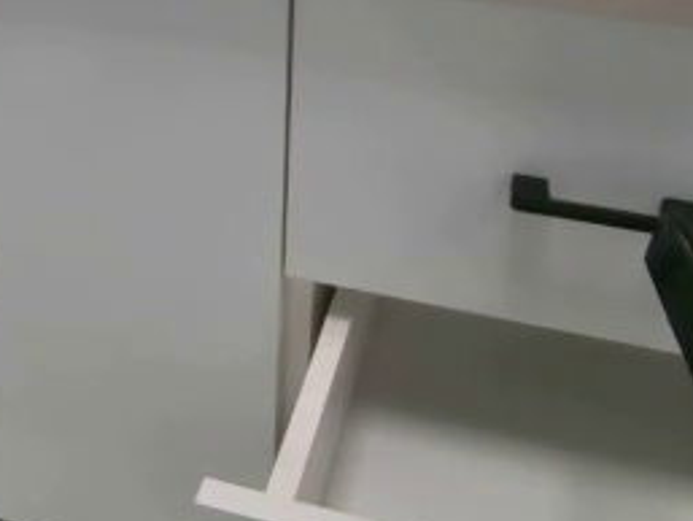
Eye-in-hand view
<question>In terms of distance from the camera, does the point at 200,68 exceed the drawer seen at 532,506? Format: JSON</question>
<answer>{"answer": false}</answer>
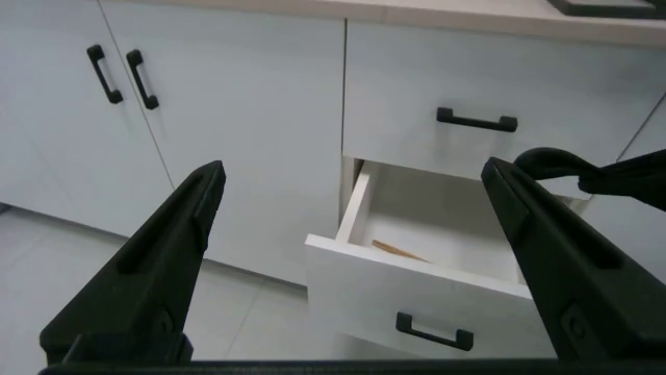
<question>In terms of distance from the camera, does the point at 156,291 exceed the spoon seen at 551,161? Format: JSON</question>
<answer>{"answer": false}</answer>
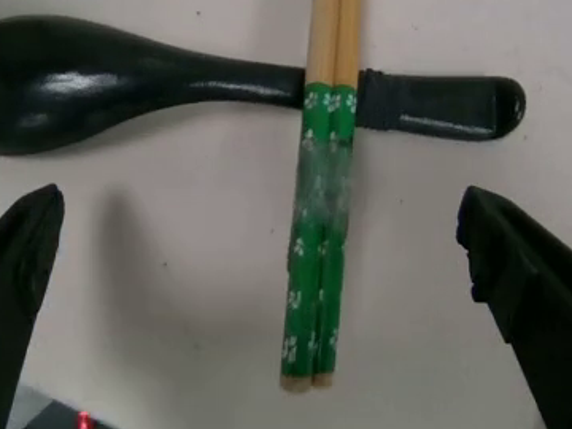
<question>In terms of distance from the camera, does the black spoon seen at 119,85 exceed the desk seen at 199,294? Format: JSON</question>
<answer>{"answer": false}</answer>
